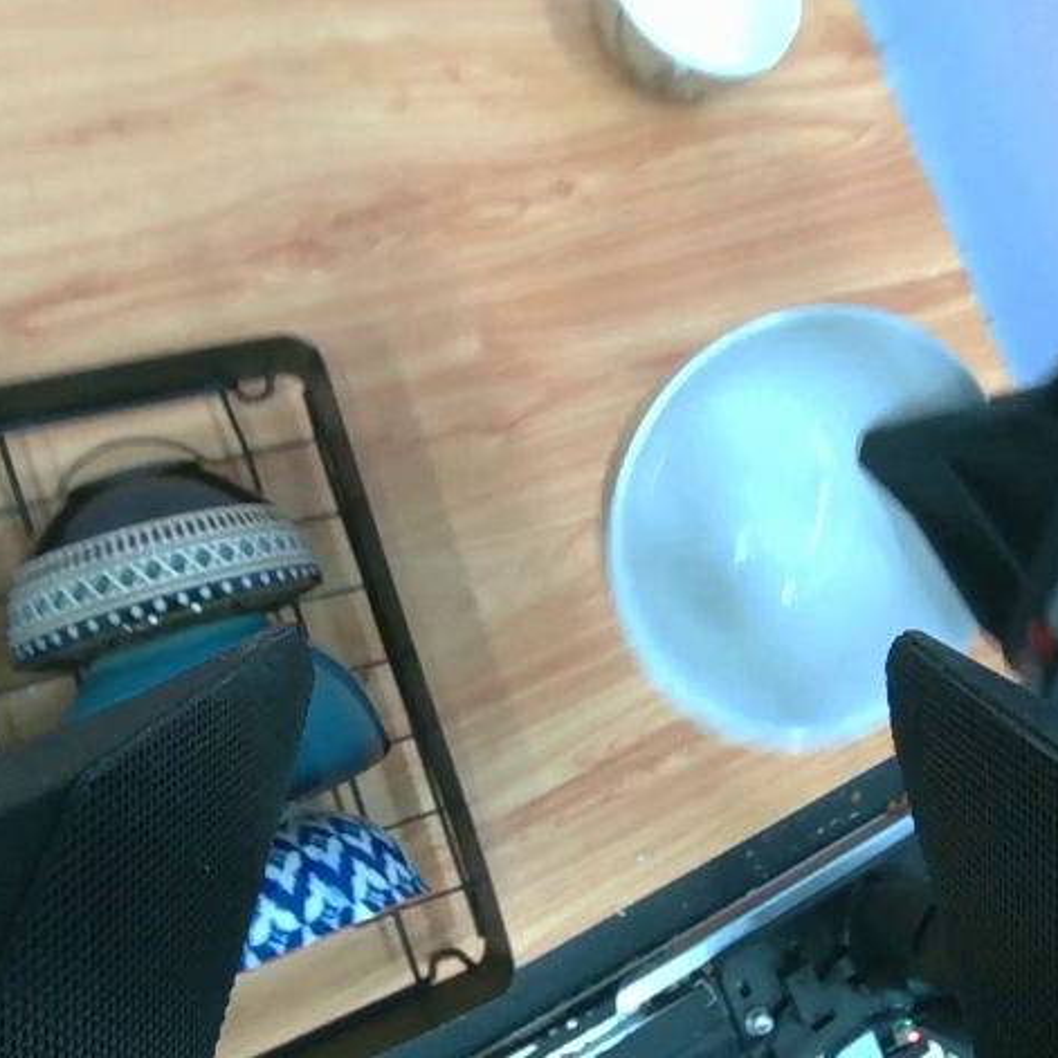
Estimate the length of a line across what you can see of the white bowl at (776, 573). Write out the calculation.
Physical size ≈ 11.2 cm
Opposite edges: (786, 749), (799, 309)
Size in the image = sqrt((799 - 786)^2 + (749 - 309)^2) = 440 px
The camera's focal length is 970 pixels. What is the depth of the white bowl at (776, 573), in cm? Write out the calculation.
Distance from the camera = focal length * physical size / size in the image = 970 * 11.2 / 440 = 24.7 cm
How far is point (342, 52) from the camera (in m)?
0.507
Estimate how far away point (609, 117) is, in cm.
56.3
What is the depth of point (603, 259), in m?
0.545
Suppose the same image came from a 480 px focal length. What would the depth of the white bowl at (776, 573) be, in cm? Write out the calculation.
Distance from the camera = focal length * physical size / size in the image = 480 * 11.2 / 440 = 12.2 cm
